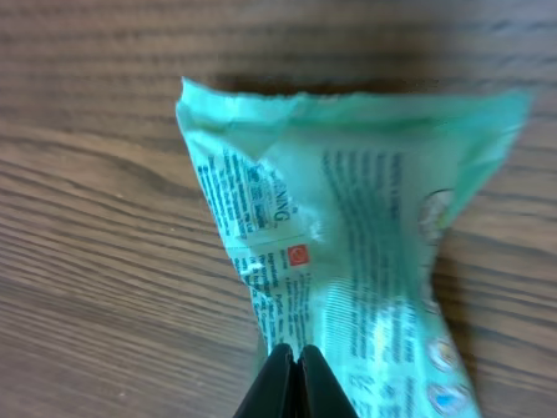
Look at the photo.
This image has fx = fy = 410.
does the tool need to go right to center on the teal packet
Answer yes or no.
Yes.

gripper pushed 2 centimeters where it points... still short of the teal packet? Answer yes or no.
Yes.

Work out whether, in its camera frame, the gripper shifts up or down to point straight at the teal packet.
Up.

